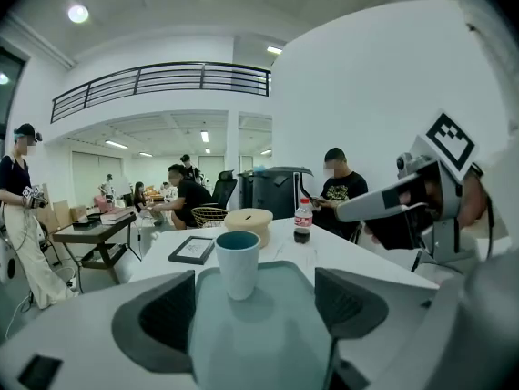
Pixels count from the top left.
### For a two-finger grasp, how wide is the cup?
63 millimeters wide.

